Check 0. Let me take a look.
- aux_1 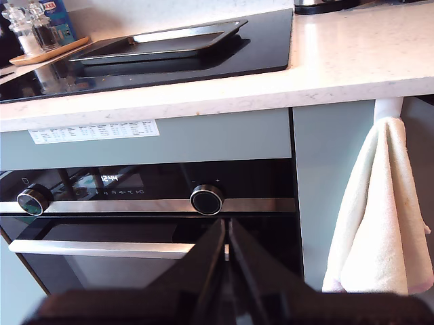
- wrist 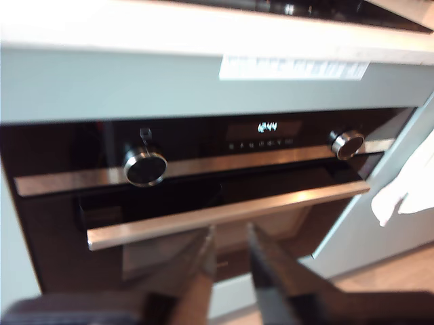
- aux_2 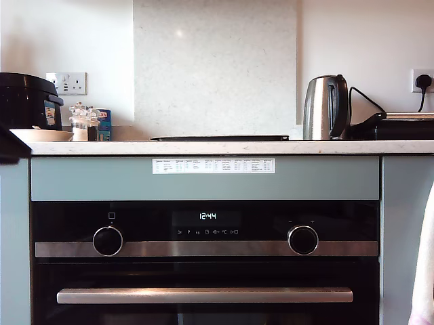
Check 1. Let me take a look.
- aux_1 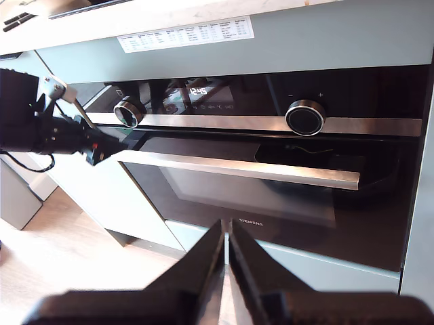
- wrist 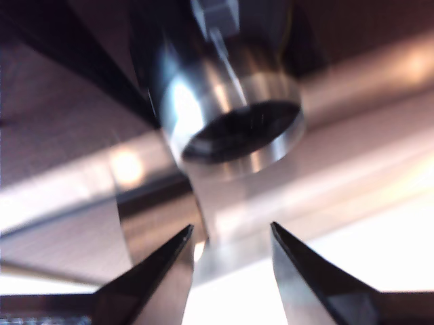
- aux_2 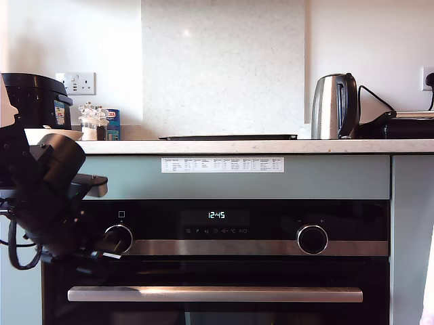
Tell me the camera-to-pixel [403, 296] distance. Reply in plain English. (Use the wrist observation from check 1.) Pixel [403, 296] sits about 2.2 in away.
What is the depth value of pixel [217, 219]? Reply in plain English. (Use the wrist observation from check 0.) 16.0 in or so.
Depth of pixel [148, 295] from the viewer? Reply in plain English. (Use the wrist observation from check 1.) About 3.1 in from the camera.
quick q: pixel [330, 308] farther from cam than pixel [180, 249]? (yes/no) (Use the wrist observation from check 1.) No.
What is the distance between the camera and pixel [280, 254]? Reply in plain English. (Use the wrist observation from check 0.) I'd say 4.0 in.
